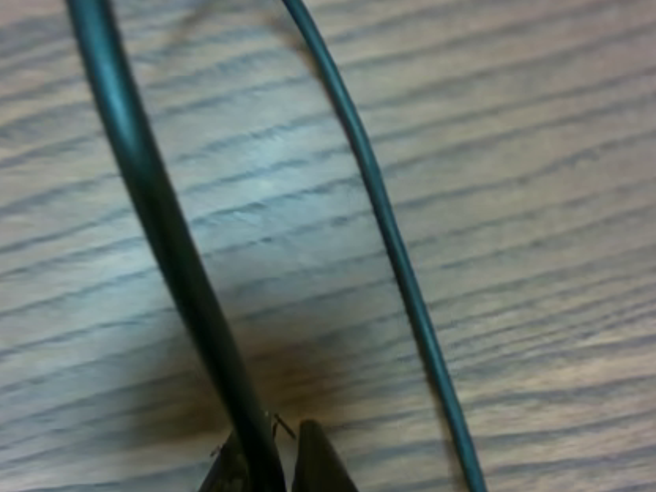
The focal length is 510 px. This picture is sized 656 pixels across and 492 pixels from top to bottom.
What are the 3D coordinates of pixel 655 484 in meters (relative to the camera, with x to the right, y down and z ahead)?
(0.086, 0.063, 0.138)

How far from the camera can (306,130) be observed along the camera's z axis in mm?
136

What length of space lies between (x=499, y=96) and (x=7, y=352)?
0.474ft

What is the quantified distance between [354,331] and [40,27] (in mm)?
114

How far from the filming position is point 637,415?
0.140 m

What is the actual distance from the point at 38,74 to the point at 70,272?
5.2 centimetres

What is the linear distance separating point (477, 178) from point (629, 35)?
0.065 m

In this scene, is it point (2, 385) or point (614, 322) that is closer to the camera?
point (2, 385)

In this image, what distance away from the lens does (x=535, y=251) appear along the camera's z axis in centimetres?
14.1

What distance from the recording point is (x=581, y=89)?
150 mm

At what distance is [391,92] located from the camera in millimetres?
141

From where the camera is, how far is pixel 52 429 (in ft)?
0.385

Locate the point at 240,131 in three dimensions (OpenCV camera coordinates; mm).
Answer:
(-23, -30, 134)

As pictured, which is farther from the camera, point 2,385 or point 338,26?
point 338,26

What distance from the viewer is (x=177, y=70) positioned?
13.3cm

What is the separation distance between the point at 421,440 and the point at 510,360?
0.031 metres

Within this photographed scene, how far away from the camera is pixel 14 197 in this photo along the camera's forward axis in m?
0.123

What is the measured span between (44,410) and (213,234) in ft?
0.194

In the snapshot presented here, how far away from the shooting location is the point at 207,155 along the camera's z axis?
13.1cm

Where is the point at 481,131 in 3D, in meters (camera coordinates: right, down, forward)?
(0.042, -0.031, 0.144)
